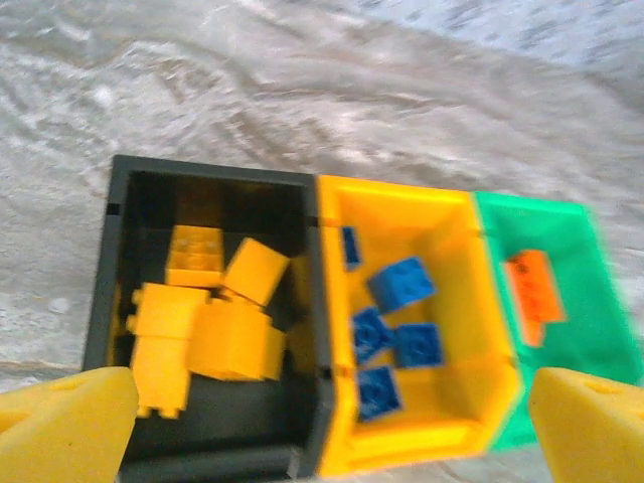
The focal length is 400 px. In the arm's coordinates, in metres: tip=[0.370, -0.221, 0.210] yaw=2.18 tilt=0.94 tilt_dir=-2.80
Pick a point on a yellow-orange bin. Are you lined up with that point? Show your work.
Yellow-orange bin: pixel (397, 193)
Going straight down, the gripper lands at: (234, 417)
Gap right in the image: about 0.088 m
Gap up in the image: about 0.141 m
Image right, in the arm's axes = (cos(yaw), sin(yaw)) = (cos(2.18), sin(2.18)) = (-0.572, 0.820)
Image up, in the arm's axes = (-sin(yaw), cos(yaw)) = (-0.820, -0.572)
Move = gap right * image right + gap up * image up = 0.088 * (-0.572, 0.820) + 0.141 * (-0.820, -0.572) = (-0.166, -0.008) m
New position = tip + move = (0.370, -0.221) + (-0.166, -0.008) = (0.204, -0.229) m
Length of the move = sqrt((-0.166)^2 + (-0.008)^2) = 0.166 m
Lined up (within 0.02 m)? 0.166 >= 0.02, so no
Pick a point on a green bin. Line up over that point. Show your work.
Green bin: pixel (594, 333)
Going straight down, the gripper lands at: (234, 417)
Gap right in the image: about 0.273 m
Gap up in the image: about 0.062 m
Image right, in the arm's axes = (cos(yaw), sin(yaw)) = (cos(2.18), sin(2.18)) = (-0.572, 0.820)
Image up, in the arm's axes = (-sin(yaw), cos(yaw)) = (-0.820, -0.572)
Move = gap right * image right + gap up * image up = 0.273 * (-0.572, 0.820) + 0.062 * (-0.820, -0.572) = (-0.207, 0.188) m
New position = tip + move = (0.370, -0.221) + (-0.207, 0.188) = (0.163, -0.033) m
Length of the move = sqrt((-0.207)^2 + 0.188^2) = 0.280 m
Lined up already (within 0.02 m)? 0.280 >= 0.02, so no
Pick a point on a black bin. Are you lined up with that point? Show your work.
Black bin: pixel (211, 171)
Going straight down, the gripper lands at: (234, 417)
Gap right in the image: about -0.036 m
Gap up in the image: about 0.131 m
Image right, in the arm's axes = (cos(yaw), sin(yaw)) = (cos(2.18), sin(2.18)) = (-0.572, 0.820)
Image up, in the arm's axes = (-sin(yaw), cos(yaw)) = (-0.820, -0.572)
Move = gap right * image right + gap up * image up = -0.036 * (-0.572, 0.820) + 0.131 * (-0.820, -0.572) = (-0.087, -0.104) m
New position = tip + move = (0.370, -0.221) + (-0.087, -0.104) = (0.283, -0.325) m
Length of the move = sqrt((-0.087)^2 + (-0.104)^2) = 0.136 m
Lined up (within 0.02 m)? 0.136 >= 0.02, so no
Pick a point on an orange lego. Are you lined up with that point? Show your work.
Orange lego: pixel (535, 288)
Going straight down, the gripper lands at: (234, 417)
Gap right in the image: about 0.244 m
Gap up in the image: about 0.104 m
Image right, in the arm's axes = (cos(yaw), sin(yaw)) = (cos(2.18), sin(2.18)) = (-0.572, 0.820)
Image up, in the arm's axes = (-sin(yaw), cos(yaw)) = (-0.820, -0.572)
Move = gap right * image right + gap up * image up = 0.244 * (-0.572, 0.820) + 0.104 * (-0.820, -0.572) = (-0.225, 0.141) m
New position = tip + move = (0.370, -0.221) + (-0.225, 0.141) = (0.145, -0.080) m
Length of the move = sqrt((-0.225)^2 + 0.141^2) = 0.266 m
Lined up (within 0.02 m)? 0.266 >= 0.02, so no
